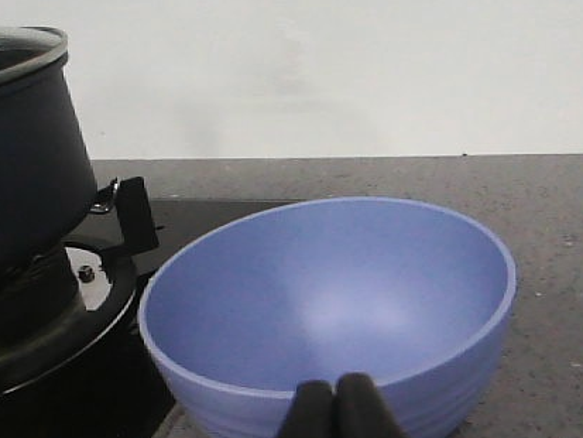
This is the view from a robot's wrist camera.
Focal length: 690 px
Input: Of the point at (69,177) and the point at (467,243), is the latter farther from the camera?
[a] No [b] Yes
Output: [a]
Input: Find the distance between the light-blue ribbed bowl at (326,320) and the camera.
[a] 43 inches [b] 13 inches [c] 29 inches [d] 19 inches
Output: [b]
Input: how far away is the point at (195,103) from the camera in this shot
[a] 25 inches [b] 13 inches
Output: [a]
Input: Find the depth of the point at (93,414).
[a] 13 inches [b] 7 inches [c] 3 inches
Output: [a]
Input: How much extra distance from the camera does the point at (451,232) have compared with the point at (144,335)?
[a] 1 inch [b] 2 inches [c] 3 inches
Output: [c]
